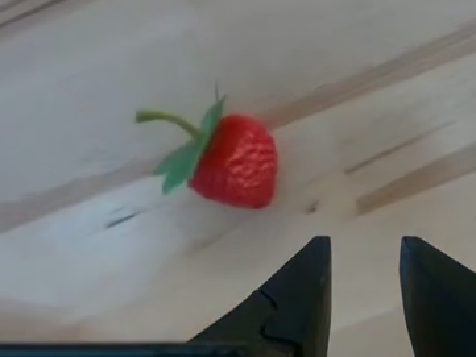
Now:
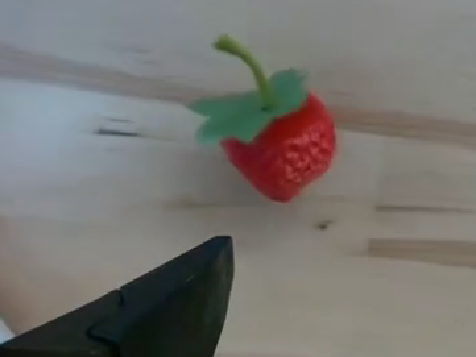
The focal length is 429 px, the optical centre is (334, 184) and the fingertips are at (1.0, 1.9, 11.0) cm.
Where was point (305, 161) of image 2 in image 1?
[251, 167]
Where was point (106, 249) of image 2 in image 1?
[163, 309]
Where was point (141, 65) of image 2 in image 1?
[107, 162]
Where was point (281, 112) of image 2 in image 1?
[205, 142]
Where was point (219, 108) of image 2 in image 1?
[173, 162]
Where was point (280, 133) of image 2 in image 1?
[215, 158]
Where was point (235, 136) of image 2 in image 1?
[187, 177]
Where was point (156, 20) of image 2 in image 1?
[97, 123]
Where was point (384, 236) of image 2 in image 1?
[366, 191]
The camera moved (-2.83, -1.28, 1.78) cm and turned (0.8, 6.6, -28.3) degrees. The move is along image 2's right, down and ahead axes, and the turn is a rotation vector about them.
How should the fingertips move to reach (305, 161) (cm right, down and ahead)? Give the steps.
In image 1: (251, 167)
Lens distortion: small
Corrected for the turn = (251, 167) rotated by (-0.8, -6.6, 28.3) degrees = (218, 122)
Shift in x = 218 - 305 = -87 px
Pixels from centre = 218 - 334 = -116 px
Depth = (focal length * move right - pixels from centre * move ahead) / shift = (429 * (-2.83) - (-116) * 1.78) / (-87) = (-1214.07 - (-206.48)) / (-87) = -1007.59 / (-87) = 11.6 cm
Right of the camera = (x - centre x) * depth / focal length = (305 - 334) * 11.6 / 429 = -0.8 cm
Down from the camera = (y - centre y) * depth / focal length = (161 - 184) * 11.6 / 429 = -0.6 cm
From the fingertips = (right, down, depth) - fingertips = (-0.8, -0.6, 11.6) - (1.0, 1.9, 11.0) = (-1.8, -2.5, 0.6) cm
Between the fingers? no
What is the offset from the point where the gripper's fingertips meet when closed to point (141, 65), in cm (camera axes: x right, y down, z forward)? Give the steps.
In image 1: (107, 162)
Lens distortion: small
Corrected for the turn = (107, 162) rotated by (-0.8, -6.6, 28.3) degrees = (82, 42)
Shift in x = 82 - 141 = -59 px
Pixels from centre = 82 - 334 = -252 px
Depth = (focal length * move right - pixels from centre * move ahead) / shift = (429 * (-2.83) - (-252) * 1.78) / (-59) = (-1214.07 - (-448.56)) / (-59) = -765.51 / (-59) = 13.0 cm
Right of the camera = (x - centre x) * depth / focal length = (141 - 334) * 13.0 / 429 = -5.8 cm
Down from the camera = (y - centre y) * depth / focal length = (65 - 184) * 13.0 / 429 = -3.6 cm
From the fingertips = (right, down, depth) - fingertips = (-5.8, -3.6, 13.0) - (1.0, 1.9, 11.0) = (-6.8, -5.5, 2.0) cm
Between the fingers? no
